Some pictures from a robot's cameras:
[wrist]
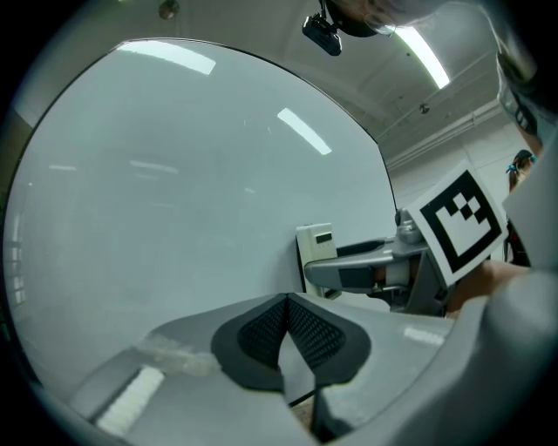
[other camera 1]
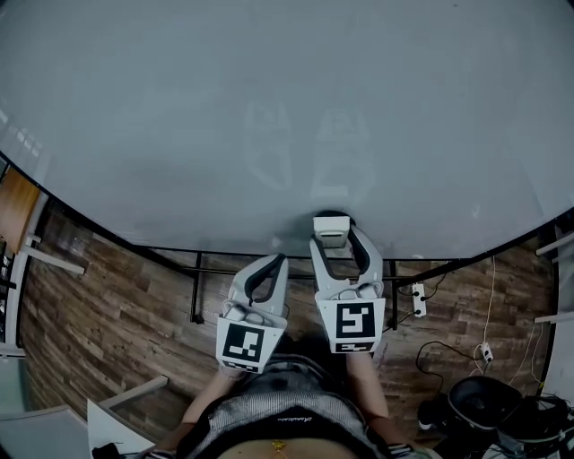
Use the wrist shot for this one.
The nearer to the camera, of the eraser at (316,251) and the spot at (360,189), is the eraser at (316,251).
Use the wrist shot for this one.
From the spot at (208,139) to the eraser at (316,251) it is 22.3 centimetres.
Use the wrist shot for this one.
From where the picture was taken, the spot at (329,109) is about 37.6 centimetres away.
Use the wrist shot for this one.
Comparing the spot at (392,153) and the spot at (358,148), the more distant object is the spot at (392,153).
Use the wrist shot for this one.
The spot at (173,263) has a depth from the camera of 12.4 centimetres.
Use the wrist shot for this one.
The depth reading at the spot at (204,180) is 15.5 centimetres.
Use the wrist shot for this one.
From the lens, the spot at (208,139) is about 16.4 centimetres away.
